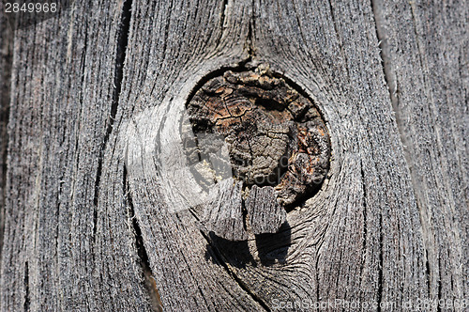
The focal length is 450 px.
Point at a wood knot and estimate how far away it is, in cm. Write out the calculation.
Pixel: (256, 148)
Opposite edges: (243, 70), (271, 232)
Apparent size = sqrt((271 - 243)^2 + (232 - 70)^2) = 164 px
Real size: about 2.9 cm
Distance = focal length * real size / apparent size = 450 * 2.9 / 164 = 8.0 cm
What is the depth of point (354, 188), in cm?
7.9
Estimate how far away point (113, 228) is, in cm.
8.1
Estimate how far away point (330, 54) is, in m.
0.082
